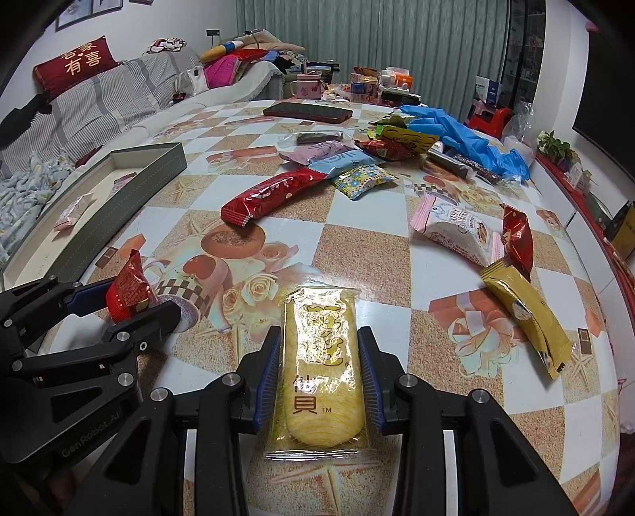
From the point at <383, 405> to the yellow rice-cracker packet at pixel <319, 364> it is 1.5 inches.
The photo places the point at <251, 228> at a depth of 7.1 inches.
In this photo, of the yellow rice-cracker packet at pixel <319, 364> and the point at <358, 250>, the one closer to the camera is the yellow rice-cracker packet at pixel <319, 364>.
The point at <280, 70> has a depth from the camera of 66.2 inches.
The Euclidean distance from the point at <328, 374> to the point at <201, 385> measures 2.7 inches.
